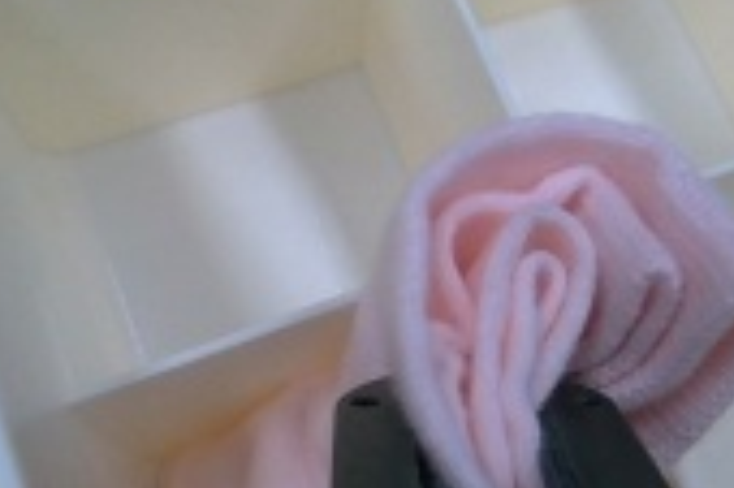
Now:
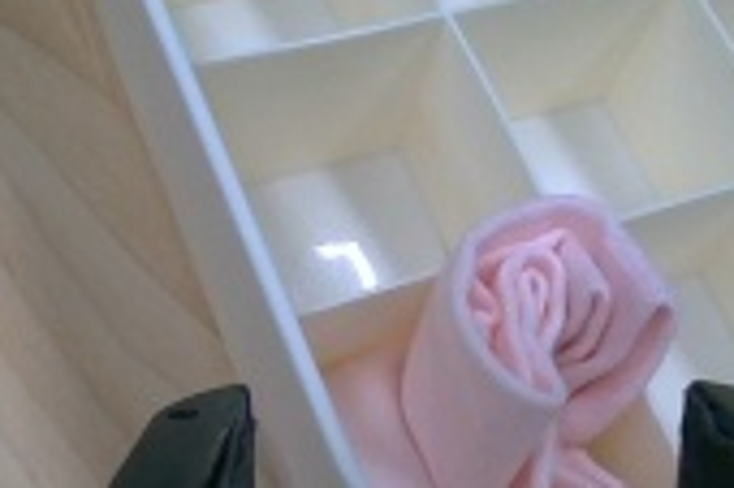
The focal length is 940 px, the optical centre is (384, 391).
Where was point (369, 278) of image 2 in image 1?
[305, 268]
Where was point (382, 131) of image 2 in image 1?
[327, 43]
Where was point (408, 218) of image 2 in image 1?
[369, 166]
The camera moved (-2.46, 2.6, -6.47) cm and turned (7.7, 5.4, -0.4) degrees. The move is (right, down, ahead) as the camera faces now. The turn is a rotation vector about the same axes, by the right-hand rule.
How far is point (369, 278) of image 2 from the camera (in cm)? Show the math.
In image 1: (305, 268)
Lens distortion: small
With the camera's turn undone = (305, 268) rotated by (-7.7, -5.4, 0.4) degrees = (216, 394)
Disparity in x = 216 - 369 = -153 px
Pixels from centre = 216 - 384 = -168 px
Depth = (focal length * move right - pixels from centre * move ahead) / disparity = (940 * (-2.46) - (-168) * (-6.47)) / (-153) = (-2312.4 - 1086.96) / (-153) = -3399.36 / (-153) = 22.2 cm
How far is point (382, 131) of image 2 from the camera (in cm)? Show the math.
In image 1: (327, 43)
Lens distortion: small
With the camera's turn undone = (327, 43) rotated by (-7.7, -5.4, 0.4) degrees = (243, 177)
Disparity in x = 243 - 382 = -139 px
Pixels from centre = 243 - 384 = -141 px
Depth = (focal length * move right - pixels from centre * move ahead) / disparity = (940 * (-2.46) - (-141) * (-6.47)) / (-139) = (-2312.4 - 912.27) / (-139) = -3224.67 / (-139) = 23.2 cm
